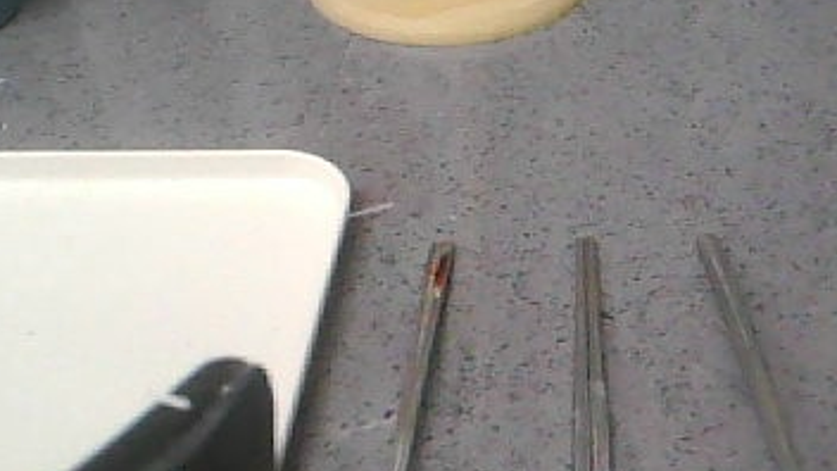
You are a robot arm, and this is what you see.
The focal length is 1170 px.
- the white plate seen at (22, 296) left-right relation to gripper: Left.
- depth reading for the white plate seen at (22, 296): 418 mm.
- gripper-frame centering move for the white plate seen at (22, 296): Left: 204 mm / down: 137 mm.
